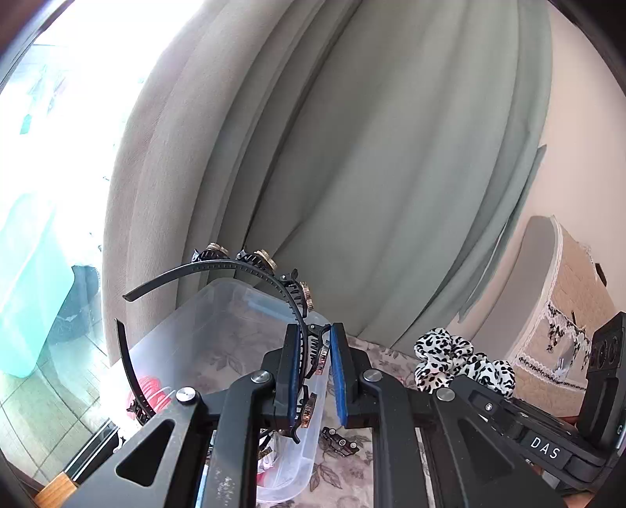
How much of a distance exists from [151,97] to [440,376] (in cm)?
34.2

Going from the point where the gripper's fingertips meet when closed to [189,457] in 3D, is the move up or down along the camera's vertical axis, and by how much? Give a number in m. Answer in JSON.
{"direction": "down", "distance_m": 0.020}

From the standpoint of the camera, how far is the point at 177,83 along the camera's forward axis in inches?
5.70

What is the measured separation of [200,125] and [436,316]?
636mm

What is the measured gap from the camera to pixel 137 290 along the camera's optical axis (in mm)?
125

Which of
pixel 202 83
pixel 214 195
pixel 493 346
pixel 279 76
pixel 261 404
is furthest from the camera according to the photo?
pixel 493 346

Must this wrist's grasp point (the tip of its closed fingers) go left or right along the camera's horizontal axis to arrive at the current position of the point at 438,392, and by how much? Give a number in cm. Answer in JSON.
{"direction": "right", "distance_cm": 4.3}

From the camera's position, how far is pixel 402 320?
0.577m

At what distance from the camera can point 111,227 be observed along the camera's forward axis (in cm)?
17.7

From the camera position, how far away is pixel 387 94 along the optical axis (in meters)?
0.380

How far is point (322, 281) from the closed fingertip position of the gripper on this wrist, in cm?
44.6

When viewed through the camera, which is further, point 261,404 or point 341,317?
point 341,317

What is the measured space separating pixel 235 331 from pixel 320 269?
24.6 cm

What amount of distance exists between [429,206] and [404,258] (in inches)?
5.29

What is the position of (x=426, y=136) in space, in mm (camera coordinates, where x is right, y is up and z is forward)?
(243, 280, 409)

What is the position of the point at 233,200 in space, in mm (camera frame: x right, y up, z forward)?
(-162, 142, 466)

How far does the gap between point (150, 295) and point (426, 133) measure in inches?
21.92

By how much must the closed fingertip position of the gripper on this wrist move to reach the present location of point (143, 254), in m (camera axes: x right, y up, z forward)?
(-0.170, 0.049, 0.069)

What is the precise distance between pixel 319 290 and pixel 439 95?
1.805 feet

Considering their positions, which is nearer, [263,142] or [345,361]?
[345,361]

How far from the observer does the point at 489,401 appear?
0.345ft

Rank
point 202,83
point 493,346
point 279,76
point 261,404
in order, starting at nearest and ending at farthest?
point 261,404 < point 202,83 < point 279,76 < point 493,346

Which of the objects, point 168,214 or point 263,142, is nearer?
point 168,214

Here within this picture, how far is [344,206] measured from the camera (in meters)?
0.478

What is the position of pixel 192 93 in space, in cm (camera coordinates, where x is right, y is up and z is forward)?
(-10.9, 16.0, 15.5)

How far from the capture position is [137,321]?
223mm

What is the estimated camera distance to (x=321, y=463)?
29.0 cm
